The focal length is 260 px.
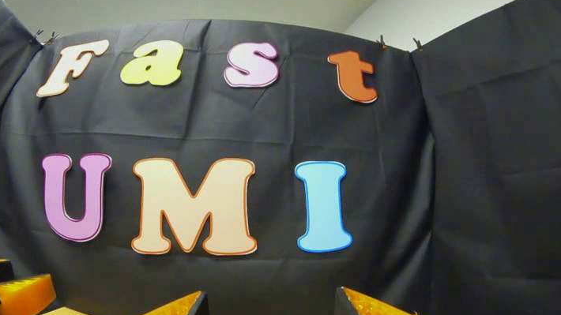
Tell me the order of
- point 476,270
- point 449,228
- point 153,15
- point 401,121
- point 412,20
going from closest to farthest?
point 476,270 → point 449,228 → point 401,121 → point 412,20 → point 153,15

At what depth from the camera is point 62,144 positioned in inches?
22.79

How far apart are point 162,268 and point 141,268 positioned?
66 millimetres

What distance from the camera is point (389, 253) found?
2.386 ft

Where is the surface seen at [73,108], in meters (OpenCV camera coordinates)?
(-0.665, -0.207, 0.606)

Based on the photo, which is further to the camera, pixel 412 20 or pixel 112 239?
pixel 412 20

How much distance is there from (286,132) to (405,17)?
49.56 inches

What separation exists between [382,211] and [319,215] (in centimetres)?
21.5

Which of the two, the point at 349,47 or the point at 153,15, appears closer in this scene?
the point at 349,47

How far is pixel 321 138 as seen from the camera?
0.76 metres

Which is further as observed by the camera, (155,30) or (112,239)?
(155,30)

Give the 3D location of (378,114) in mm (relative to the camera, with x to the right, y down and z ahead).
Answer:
(340, -176, 836)

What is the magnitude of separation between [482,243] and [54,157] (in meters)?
1.36

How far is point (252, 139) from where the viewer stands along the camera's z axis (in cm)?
71.7

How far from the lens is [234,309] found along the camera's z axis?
59.6cm

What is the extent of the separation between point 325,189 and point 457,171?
479 millimetres

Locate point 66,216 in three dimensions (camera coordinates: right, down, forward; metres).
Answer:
(-0.642, 0.179, 0.540)

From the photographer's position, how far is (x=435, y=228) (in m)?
0.76

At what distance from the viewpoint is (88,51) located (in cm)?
66.6

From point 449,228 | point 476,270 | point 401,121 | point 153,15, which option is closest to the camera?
point 476,270

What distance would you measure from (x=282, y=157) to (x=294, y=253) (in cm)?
31.0

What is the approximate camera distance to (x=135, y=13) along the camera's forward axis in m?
1.45

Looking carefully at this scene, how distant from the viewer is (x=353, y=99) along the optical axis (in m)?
0.82
